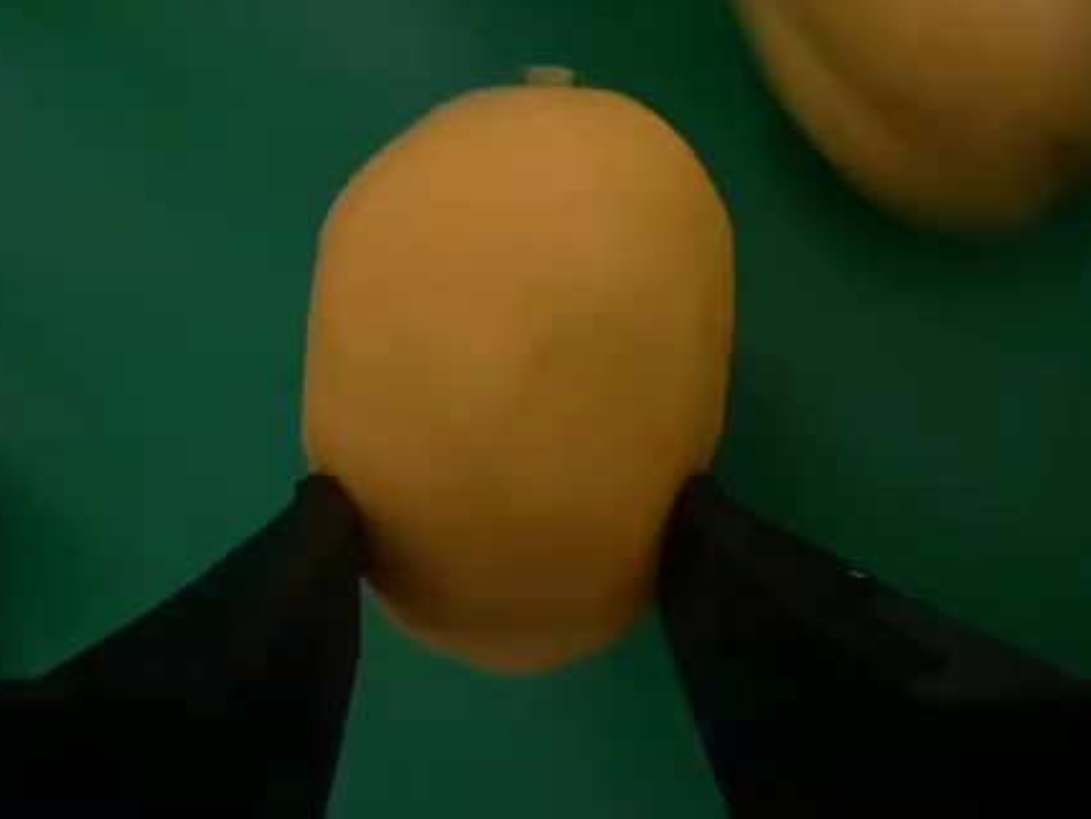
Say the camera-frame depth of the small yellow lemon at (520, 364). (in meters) approximately 0.090 m
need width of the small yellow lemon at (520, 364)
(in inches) approximately 2.1 in
